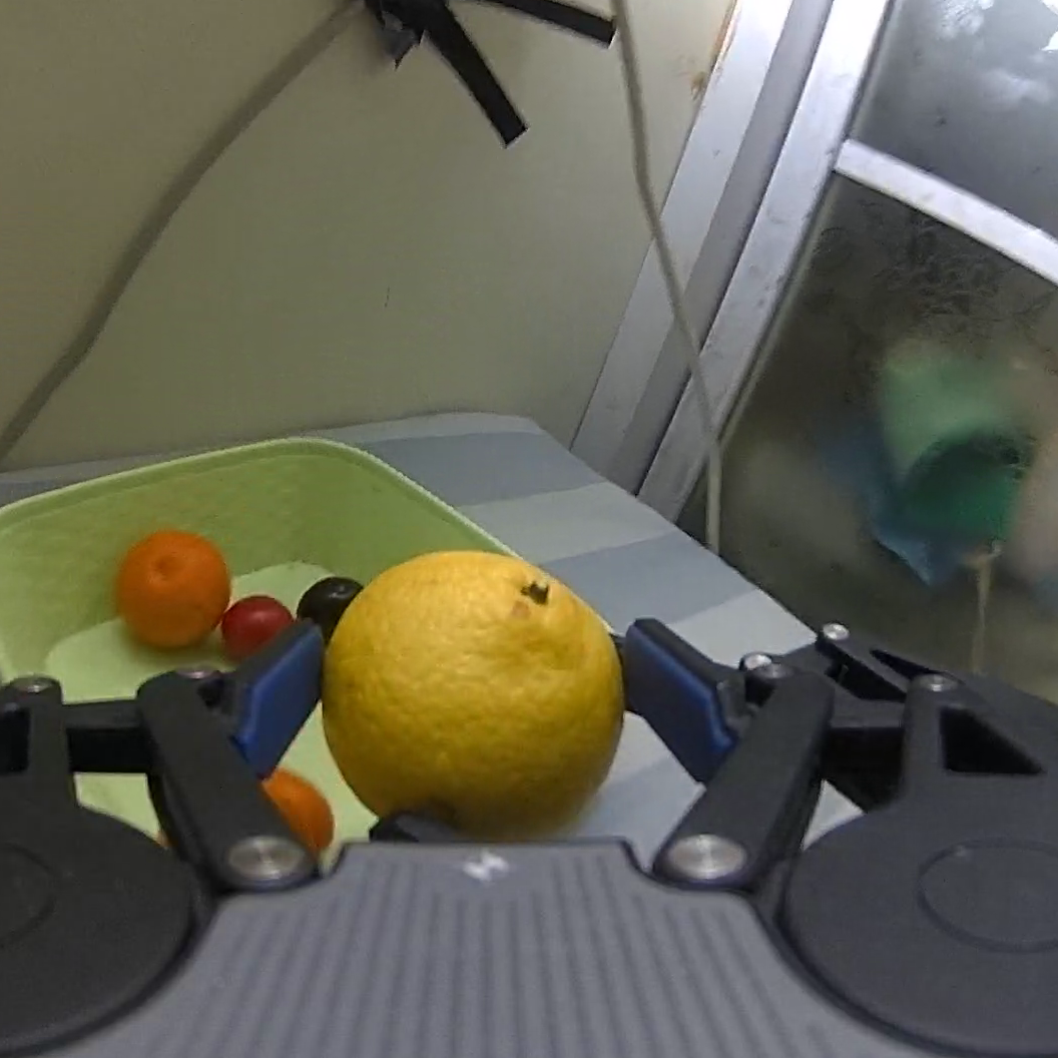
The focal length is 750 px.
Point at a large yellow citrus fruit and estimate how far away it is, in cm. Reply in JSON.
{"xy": [469, 679], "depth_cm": 11.8}
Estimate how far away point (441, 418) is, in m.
0.491
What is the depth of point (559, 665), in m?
0.124
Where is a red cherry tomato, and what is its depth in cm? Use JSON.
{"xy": [263, 611], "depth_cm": 25.0}
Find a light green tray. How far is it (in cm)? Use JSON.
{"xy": [297, 512], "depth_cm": 31.2}
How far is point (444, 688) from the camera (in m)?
0.118
